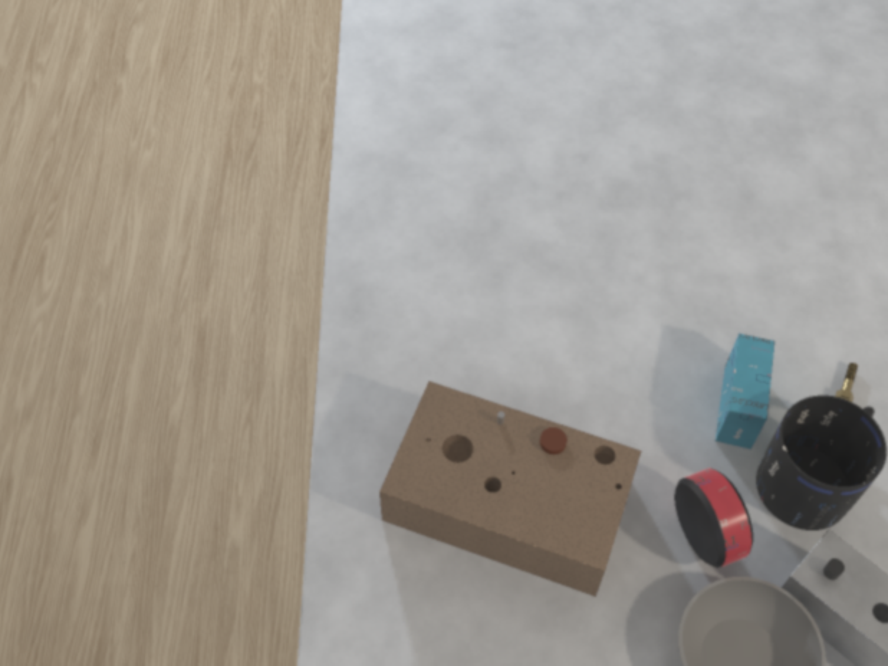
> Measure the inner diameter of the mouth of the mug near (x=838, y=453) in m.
0.091
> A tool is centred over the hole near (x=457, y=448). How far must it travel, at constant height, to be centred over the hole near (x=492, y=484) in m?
0.048
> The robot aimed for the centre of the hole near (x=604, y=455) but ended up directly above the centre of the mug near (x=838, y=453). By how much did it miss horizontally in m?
0.201
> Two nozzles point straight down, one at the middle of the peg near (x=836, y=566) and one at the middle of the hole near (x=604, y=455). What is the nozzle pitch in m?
0.218
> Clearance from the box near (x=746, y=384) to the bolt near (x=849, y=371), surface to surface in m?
0.075
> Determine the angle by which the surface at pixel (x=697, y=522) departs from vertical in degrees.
0
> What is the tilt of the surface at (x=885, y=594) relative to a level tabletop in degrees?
1
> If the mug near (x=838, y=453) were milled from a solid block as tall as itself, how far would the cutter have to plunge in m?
0.093
